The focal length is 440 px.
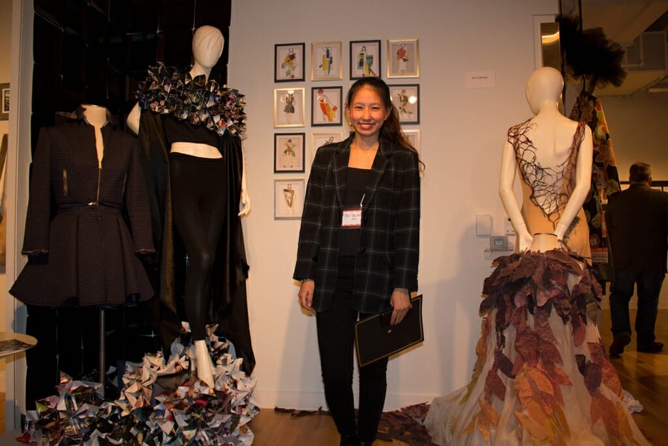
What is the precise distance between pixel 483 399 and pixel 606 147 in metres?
1.83

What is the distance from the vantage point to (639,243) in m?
3.41

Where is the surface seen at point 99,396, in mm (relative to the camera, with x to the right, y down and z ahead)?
(-1107, 819, 2059)

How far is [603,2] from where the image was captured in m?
3.24

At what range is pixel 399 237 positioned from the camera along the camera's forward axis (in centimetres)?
174

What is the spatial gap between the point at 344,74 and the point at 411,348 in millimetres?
1850

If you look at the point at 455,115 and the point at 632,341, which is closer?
the point at 455,115

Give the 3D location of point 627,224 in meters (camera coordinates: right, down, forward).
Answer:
(2.35, 0.01, 3.49)

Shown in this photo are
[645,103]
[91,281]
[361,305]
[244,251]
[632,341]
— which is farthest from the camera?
[645,103]

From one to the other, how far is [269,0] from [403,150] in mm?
1839

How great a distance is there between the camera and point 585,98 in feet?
9.09

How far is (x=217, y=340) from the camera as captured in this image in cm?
257

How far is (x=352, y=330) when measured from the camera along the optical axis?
5.76 feet

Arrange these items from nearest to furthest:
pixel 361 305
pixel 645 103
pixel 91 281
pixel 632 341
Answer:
pixel 361 305, pixel 91 281, pixel 632 341, pixel 645 103

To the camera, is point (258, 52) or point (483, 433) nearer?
point (483, 433)

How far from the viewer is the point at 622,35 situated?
13.1 ft

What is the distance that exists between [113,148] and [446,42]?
83.6 inches

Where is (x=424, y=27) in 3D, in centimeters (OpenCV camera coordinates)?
(60, -129, 288)

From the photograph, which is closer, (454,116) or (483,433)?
(483,433)

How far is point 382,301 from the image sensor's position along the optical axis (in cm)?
170

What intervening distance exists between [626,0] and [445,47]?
62.7 inches

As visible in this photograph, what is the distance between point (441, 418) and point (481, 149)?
64.6 inches

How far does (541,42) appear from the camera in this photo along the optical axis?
2797 mm
